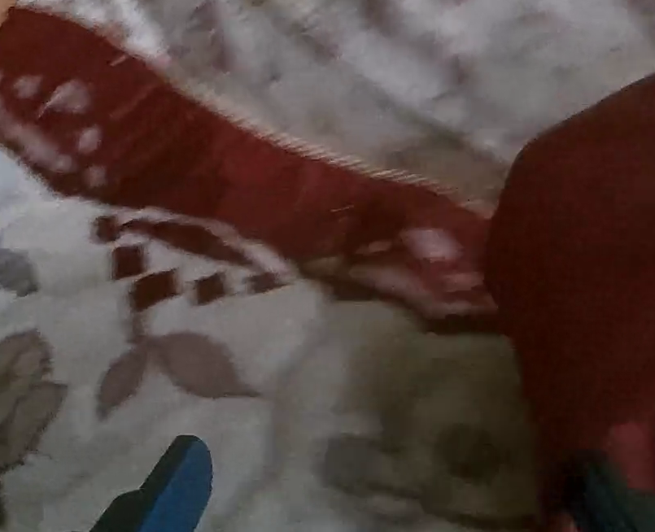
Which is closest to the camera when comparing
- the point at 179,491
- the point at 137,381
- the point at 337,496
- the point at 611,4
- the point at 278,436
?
the point at 179,491

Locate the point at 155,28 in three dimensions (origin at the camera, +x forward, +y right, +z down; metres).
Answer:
(0.349, -0.140, -0.189)

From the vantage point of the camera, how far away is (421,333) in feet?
0.724

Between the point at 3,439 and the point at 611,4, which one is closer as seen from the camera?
the point at 3,439

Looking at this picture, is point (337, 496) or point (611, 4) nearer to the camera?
point (337, 496)

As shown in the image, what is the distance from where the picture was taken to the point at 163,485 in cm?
9.4

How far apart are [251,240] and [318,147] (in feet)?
0.320

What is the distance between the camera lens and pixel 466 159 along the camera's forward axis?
0.319 metres

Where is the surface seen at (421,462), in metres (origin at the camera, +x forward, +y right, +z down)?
(0.173, 0.034, 0.073)

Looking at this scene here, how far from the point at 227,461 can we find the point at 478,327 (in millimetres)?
133

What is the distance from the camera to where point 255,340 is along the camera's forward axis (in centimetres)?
22.5

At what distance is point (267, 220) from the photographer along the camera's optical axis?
0.297m

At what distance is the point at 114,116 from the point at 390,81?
7.09 inches

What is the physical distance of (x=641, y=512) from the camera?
0.071 m

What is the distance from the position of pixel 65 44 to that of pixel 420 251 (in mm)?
276

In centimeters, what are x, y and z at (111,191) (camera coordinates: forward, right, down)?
(27.9, -13.1, -4.6)

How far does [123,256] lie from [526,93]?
10.48 inches

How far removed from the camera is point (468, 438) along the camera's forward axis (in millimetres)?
181

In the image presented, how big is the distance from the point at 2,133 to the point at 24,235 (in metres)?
0.062

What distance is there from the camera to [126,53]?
1.029 ft

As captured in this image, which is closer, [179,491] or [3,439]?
[179,491]

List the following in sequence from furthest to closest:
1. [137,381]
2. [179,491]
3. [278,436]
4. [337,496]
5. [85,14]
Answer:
[85,14], [137,381], [278,436], [337,496], [179,491]

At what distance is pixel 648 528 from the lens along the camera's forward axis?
2.61 inches
